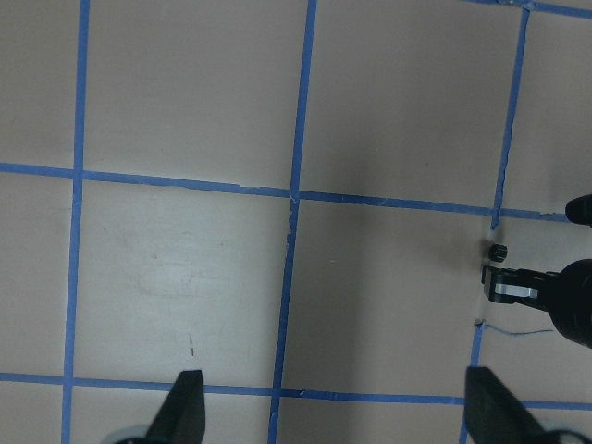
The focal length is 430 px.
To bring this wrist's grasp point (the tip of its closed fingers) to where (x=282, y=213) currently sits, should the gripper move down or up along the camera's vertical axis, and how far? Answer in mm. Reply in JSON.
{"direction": "up", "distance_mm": 70}

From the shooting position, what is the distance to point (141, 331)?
0.494 meters

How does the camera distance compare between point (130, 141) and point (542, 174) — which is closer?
point (130, 141)

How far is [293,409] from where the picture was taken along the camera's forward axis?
520 mm

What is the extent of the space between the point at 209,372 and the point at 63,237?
0.740ft

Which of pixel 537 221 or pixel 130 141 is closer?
pixel 130 141

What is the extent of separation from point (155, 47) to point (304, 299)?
1.064 feet

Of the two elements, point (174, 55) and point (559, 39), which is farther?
point (559, 39)

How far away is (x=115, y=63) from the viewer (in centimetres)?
45.9

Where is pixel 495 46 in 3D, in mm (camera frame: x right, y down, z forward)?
(225, -202, 489)

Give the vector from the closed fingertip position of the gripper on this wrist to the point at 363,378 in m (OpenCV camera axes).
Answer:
(0.067, 0.131, 0.362)

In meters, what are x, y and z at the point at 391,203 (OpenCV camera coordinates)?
(0.109, -0.023, 0.501)

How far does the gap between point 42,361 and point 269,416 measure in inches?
10.66

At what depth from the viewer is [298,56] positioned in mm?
473

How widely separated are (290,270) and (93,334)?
237 mm

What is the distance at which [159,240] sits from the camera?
1.588 feet

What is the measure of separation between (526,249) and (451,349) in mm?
152

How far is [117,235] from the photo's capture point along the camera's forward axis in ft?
1.574

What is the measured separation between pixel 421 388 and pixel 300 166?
0.312 m

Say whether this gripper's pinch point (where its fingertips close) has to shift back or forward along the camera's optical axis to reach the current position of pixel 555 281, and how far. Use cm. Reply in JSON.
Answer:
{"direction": "forward", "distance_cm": 21.9}

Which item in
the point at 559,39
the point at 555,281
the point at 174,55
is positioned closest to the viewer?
the point at 555,281

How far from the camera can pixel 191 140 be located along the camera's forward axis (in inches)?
18.68

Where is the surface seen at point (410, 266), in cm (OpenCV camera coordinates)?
(13.3, 5.1, 51.1)

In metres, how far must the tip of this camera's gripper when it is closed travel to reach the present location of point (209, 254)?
0.350

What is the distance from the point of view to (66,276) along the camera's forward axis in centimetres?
48.0

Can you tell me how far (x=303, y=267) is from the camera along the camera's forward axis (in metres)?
0.501

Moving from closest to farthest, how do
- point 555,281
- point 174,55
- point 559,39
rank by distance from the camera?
point 555,281
point 174,55
point 559,39
